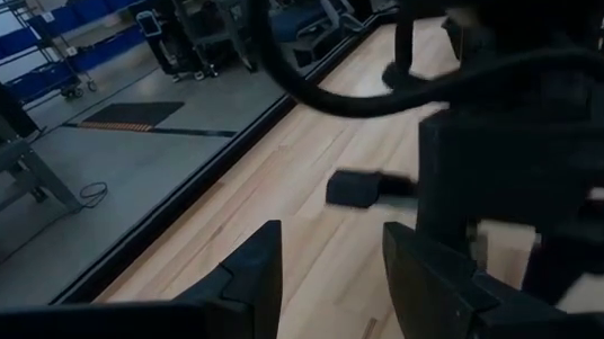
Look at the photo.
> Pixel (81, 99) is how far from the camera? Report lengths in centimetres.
461.5 cm
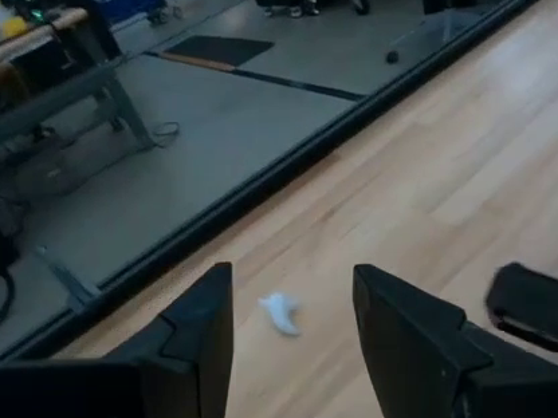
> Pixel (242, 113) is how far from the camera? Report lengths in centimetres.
261.0 cm
